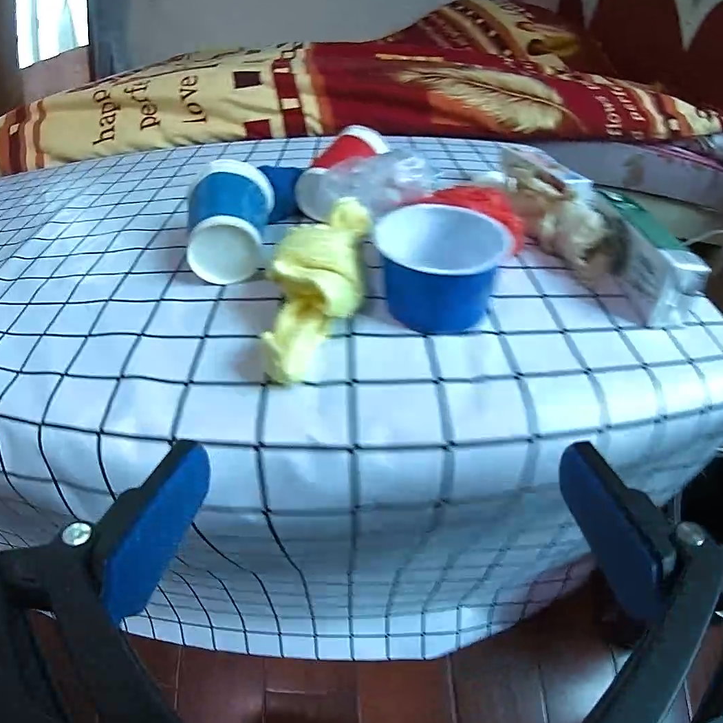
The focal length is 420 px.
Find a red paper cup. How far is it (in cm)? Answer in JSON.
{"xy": [341, 166], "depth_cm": 29.1}
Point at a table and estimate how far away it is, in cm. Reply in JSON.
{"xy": [49, 323], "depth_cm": 24.0}
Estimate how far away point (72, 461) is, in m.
0.177
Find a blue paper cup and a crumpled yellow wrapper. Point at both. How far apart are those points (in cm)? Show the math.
Blue paper cup: pixel (227, 224), depth ≈ 25.4 cm
Crumpled yellow wrapper: pixel (318, 285), depth ≈ 21.7 cm
Gap across the image ≈ 8.0 cm
Depth gap = 25.4 - 21.7 = 3.7 cm
Distance = √(gap across the image² + depth gap²) = √(8.0² + 3.7²) = 8.8 cm
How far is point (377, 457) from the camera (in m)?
0.190
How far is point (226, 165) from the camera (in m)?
0.294
